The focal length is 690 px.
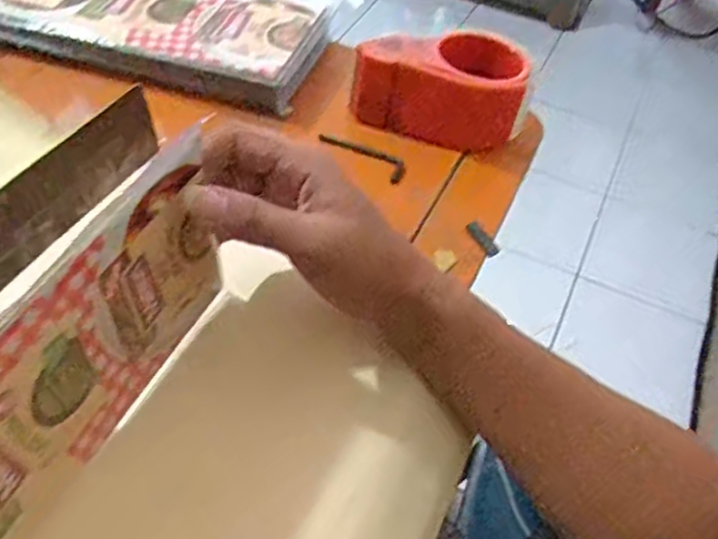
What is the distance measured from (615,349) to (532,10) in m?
1.491

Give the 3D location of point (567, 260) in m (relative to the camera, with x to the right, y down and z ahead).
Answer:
(0.489, -0.020, 1.627)

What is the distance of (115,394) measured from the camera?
1.184ft

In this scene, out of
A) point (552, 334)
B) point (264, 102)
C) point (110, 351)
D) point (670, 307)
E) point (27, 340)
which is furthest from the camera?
point (552, 334)

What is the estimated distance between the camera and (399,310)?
41.6 centimetres

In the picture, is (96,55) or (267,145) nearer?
(267,145)

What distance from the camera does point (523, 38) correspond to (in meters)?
2.754

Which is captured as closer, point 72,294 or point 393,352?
point 72,294

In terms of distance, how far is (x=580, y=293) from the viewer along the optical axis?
165.1 centimetres

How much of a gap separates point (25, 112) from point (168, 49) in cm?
12.6

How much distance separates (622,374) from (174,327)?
57.07 inches

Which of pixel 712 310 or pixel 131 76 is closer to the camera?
pixel 131 76

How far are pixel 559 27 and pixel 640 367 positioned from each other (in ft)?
4.982

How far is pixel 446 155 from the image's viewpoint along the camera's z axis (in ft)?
1.879

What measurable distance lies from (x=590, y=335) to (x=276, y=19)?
128.6 centimetres

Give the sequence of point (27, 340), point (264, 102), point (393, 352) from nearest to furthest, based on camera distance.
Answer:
point (27, 340), point (393, 352), point (264, 102)

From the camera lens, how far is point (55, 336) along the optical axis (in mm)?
300

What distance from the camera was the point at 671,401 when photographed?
1632 millimetres

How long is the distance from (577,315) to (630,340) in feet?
0.433

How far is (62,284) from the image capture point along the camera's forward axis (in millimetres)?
292

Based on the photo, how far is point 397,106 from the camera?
0.563m

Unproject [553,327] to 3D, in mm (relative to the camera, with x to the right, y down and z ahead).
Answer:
(486, 144, 1729)

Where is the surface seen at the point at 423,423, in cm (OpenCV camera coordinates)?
(3.9, 9.3, 41.7)
